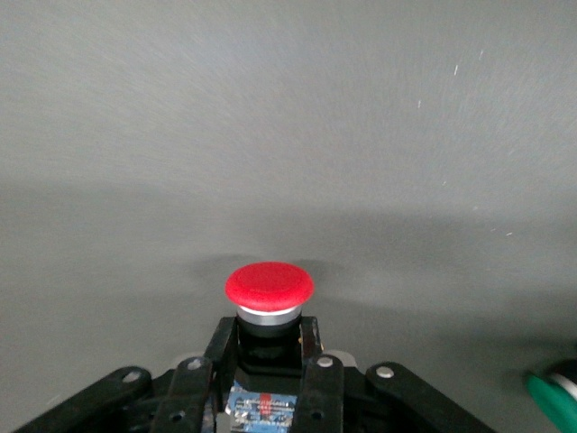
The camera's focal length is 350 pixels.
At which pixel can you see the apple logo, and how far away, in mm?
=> Not visible.
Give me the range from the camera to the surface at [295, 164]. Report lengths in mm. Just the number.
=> 191
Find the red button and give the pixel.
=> [269, 287]
